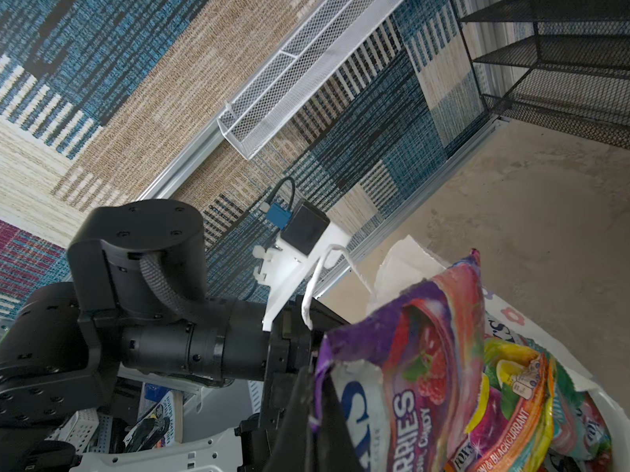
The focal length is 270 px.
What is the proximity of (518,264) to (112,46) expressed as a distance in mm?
663

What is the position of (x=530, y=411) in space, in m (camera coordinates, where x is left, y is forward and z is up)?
(-0.163, 0.203, -0.124)

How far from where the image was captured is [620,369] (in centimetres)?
31.0

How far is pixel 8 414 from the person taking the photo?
158 millimetres

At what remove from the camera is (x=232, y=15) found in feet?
1.261

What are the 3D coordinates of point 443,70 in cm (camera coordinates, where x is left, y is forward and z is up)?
(-26.5, 54.8, 32.1)

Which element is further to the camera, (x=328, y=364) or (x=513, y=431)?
(x=513, y=431)

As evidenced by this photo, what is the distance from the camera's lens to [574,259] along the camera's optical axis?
0.385m

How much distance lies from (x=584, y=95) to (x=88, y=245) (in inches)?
28.51

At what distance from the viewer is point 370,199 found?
0.649 m

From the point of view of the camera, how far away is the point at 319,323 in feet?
0.679

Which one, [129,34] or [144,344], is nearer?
[144,344]

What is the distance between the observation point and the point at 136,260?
5.69 inches

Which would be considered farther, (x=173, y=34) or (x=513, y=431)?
(x=173, y=34)

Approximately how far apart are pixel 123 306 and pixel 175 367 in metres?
0.057

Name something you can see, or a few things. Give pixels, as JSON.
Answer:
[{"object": "purple snack packet", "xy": [410, 368]}]

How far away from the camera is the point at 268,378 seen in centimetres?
17.3

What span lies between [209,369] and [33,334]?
0.110m
